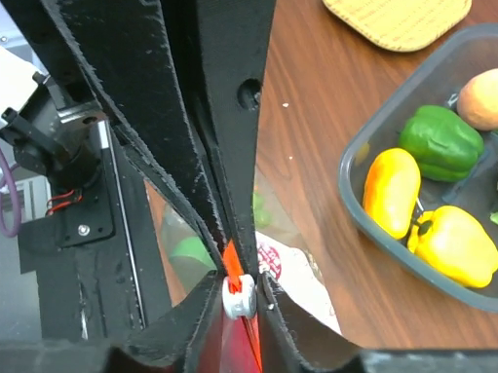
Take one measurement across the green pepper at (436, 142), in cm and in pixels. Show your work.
Actual size ≈ 9.0 cm
Edges: (409, 120), (470, 170)
Apparent size = √((470 - 409)² + (170 - 120)²) = 79 px
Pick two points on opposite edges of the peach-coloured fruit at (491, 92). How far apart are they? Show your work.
Actual size ≈ 7.4 cm
Edges: (491, 69), (491, 130)
Apparent size = 130 - 69 = 61 px
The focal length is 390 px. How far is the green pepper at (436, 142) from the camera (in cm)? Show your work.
Distance = focal length · actual size / apparent size = 390 · 9.0 / 79 = 44.4 cm
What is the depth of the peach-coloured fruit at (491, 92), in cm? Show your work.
Distance = focal length · actual size / apparent size = 390 · 7.4 / 61 = 47.3 cm
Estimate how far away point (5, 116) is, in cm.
34.7
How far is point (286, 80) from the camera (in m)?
0.56
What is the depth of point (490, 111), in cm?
47.4
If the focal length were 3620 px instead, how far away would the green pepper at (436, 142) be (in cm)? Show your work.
Distance = focal length · actual size / apparent size = 3620 · 9.0 / 79 = 412.4 cm
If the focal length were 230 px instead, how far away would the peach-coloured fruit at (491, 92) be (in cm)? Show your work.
Distance = focal length · actual size / apparent size = 230 · 7.4 / 61 = 27.9 cm
